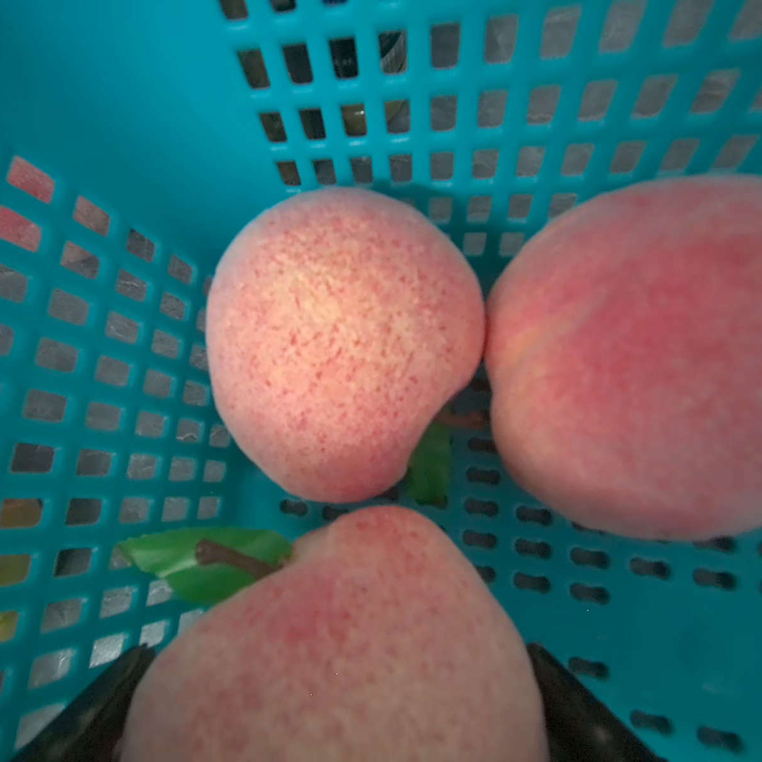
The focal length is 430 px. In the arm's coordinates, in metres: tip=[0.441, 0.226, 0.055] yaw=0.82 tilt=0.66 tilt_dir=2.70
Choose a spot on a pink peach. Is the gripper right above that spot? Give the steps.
Pink peach: at (333, 648)
Spot straight below the gripper: (338, 621)
Gap right in the image ≈ 0.007 m
Gap up in the image ≈ 0.008 m (measured in the arm's xy plane; from this camera angle, the point appears below the landing spot)
Image right, in the arm's axes = (cos(yaw), sin(yaw)) = (cos(0.82), sin(0.82)) = (0.682, 0.731)
Image up, in the arm's axes = (-sin(yaw), cos(yaw)) = (-0.731, 0.682)
Move = gap right × image right + gap up × image up = 0.007 × (0.682, 0.731) + 0.008 × (-0.731, 0.682) = (-0.001, 0.011) m
Goal = tip + move = (0.441, 0.226) + (-0.001, 0.011) = (0.440, 0.237) m
Length of the move = √((-0.001)² + 0.011²) = 0.011 m
Lined up (within 0.02 m)? 0.011 < 0.02, so yes
